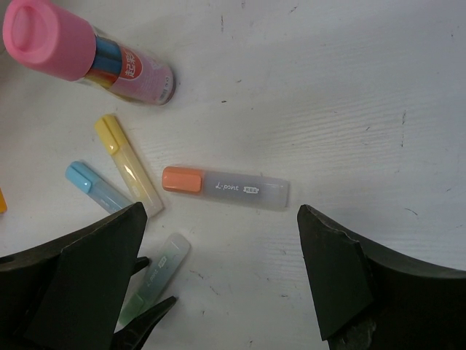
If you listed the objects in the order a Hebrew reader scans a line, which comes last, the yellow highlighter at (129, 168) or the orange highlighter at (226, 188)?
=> the yellow highlighter
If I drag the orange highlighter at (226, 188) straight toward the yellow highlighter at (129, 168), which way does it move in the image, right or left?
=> left
